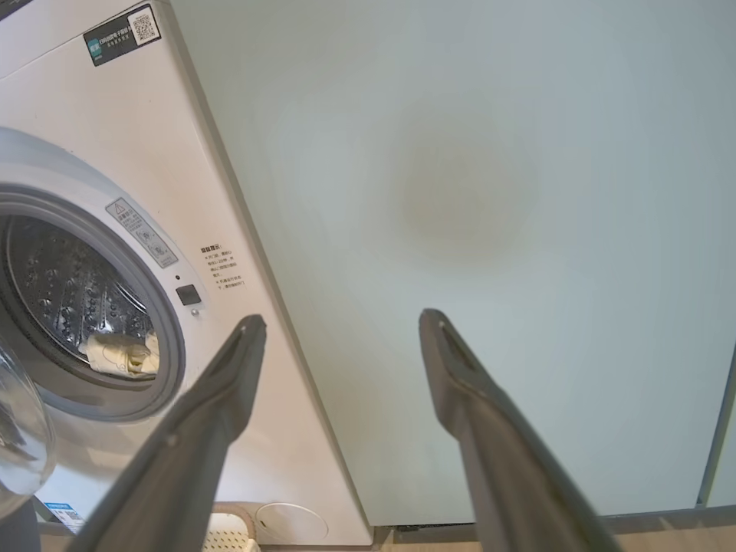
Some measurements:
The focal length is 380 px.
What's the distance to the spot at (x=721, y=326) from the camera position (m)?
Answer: 0.351 m
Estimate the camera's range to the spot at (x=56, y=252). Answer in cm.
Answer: 46.0 cm
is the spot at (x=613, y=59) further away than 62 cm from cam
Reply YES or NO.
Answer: NO
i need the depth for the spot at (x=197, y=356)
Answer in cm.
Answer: 43.4 cm
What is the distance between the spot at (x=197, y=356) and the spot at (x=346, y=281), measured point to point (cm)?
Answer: 22.0 cm
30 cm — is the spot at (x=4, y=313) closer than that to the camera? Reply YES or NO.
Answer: NO
